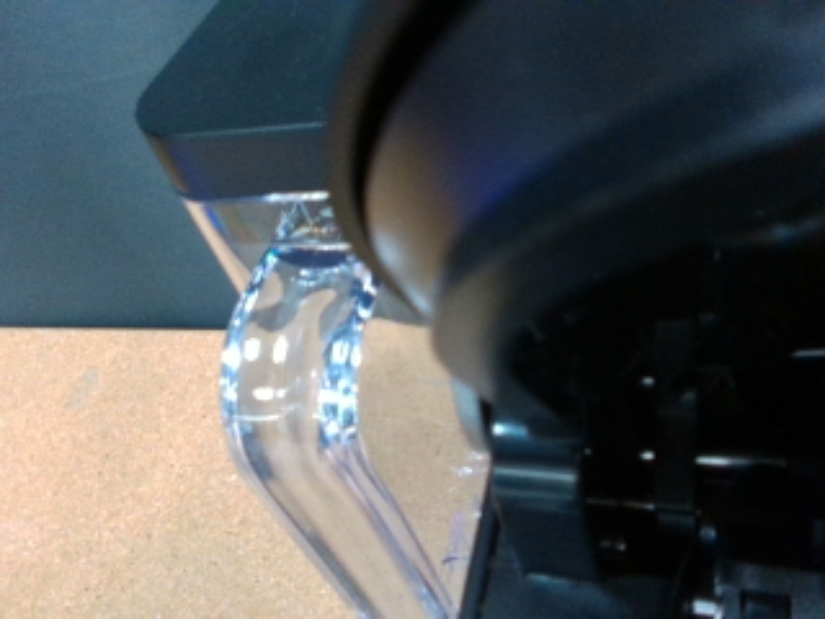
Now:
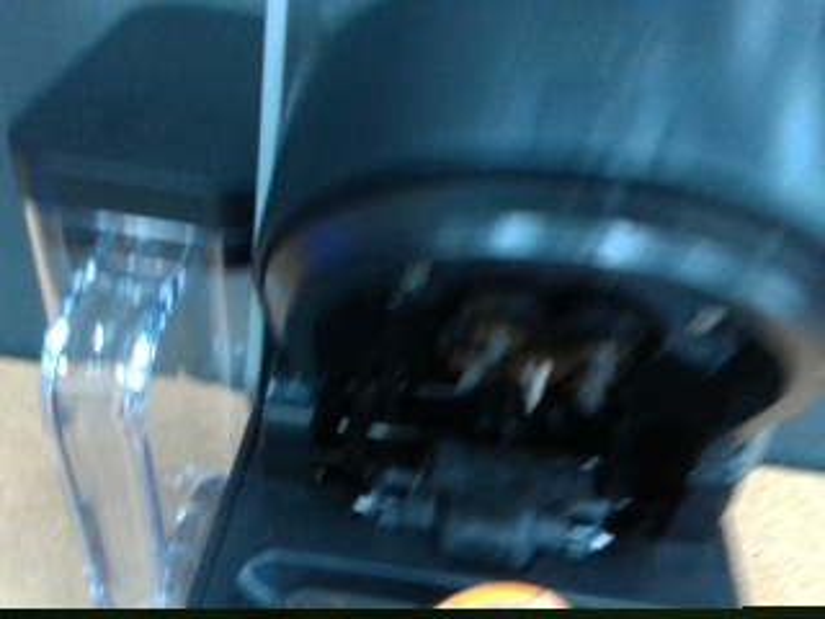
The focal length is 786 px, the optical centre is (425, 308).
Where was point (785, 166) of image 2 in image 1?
out of view
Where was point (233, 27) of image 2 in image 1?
out of view
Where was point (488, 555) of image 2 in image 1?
out of view
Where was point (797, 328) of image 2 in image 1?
out of view
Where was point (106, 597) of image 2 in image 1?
out of view
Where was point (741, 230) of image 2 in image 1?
out of view
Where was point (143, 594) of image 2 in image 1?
out of view
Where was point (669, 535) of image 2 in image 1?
out of view
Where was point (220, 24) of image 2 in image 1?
out of view
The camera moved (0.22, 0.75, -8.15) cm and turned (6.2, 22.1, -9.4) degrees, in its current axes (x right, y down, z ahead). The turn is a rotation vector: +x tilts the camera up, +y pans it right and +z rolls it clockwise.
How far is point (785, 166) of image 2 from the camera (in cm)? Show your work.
In image 1: out of view, so can't triangulate
Depth ≈ 9.9 cm
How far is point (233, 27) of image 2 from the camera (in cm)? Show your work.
In image 1: out of view, so can't triangulate
Depth ≈ 27.7 cm
